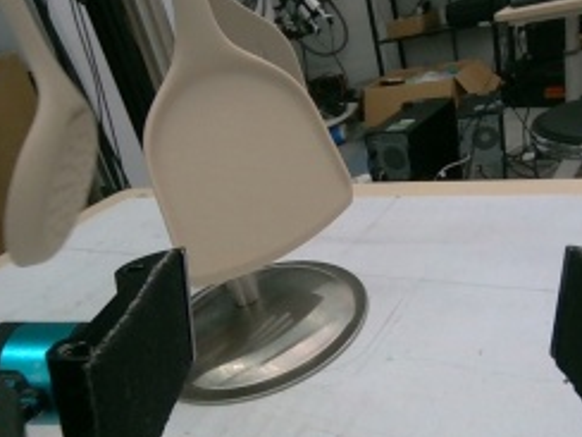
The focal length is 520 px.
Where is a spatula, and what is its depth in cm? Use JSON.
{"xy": [246, 170], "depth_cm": 25.6}
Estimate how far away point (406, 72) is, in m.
3.050
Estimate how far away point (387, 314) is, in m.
0.313
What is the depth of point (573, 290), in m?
0.098
